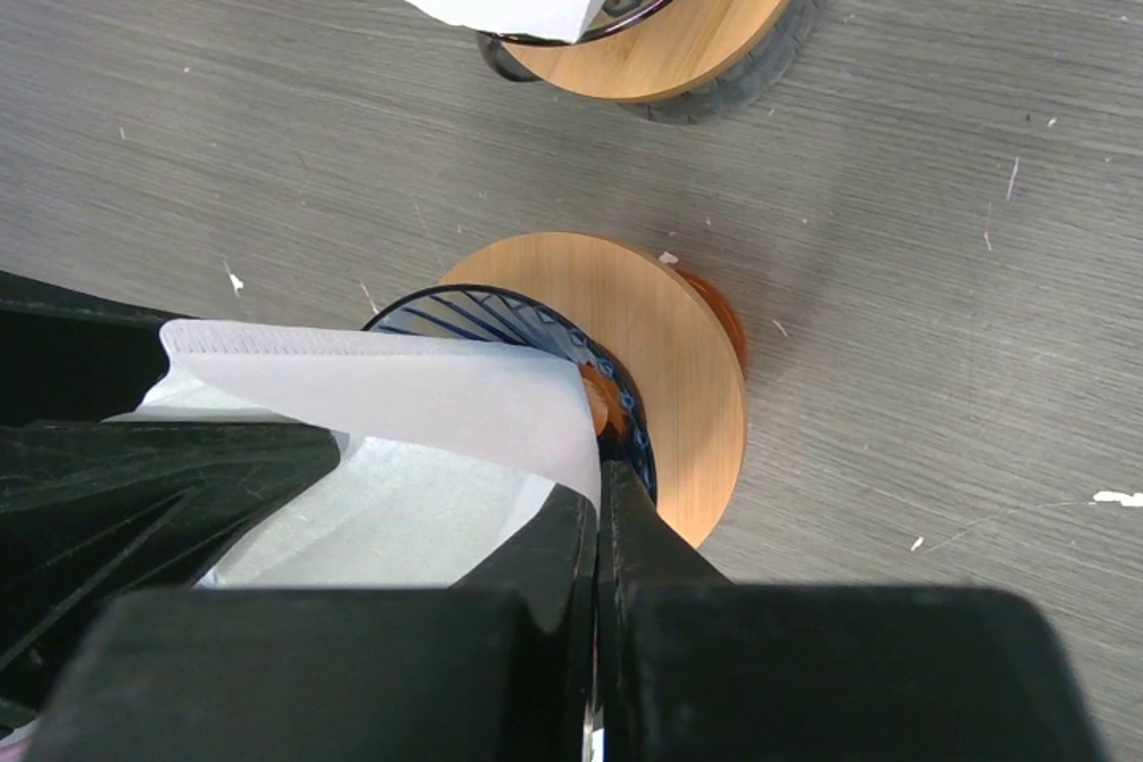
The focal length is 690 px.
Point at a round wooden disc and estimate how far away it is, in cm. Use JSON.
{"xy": [603, 282], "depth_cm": 20.6}
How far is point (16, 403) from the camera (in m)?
0.146
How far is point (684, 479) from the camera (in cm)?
21.1
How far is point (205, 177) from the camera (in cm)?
42.1
